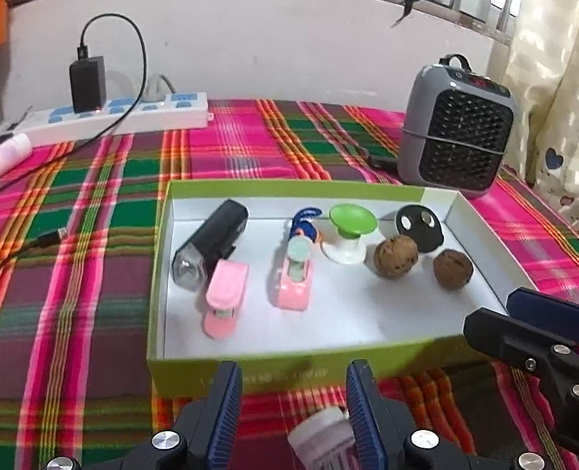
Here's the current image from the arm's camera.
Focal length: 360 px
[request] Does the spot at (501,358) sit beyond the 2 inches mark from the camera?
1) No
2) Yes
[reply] 2
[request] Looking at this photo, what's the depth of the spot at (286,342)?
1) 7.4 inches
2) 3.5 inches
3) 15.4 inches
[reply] 1
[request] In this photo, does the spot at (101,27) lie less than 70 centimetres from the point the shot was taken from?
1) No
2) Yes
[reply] 2
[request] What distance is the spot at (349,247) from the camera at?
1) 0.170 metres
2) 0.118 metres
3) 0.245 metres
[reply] 3
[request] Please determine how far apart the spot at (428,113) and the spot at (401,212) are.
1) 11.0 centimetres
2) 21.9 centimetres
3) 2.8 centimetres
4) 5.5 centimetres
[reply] 1
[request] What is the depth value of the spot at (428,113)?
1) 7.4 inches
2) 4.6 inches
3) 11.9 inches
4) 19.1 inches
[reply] 3
